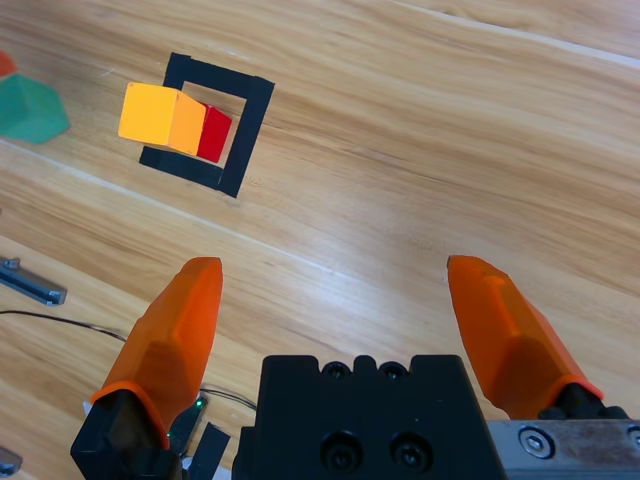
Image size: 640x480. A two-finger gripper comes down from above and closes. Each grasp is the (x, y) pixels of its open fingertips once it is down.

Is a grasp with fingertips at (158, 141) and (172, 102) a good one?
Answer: No

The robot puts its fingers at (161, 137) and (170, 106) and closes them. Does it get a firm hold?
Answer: No

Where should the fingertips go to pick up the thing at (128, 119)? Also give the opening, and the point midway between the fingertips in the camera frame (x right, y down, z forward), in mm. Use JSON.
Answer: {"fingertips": [[156, 162], [180, 83]], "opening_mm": 62, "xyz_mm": [-114, -94, 294]}

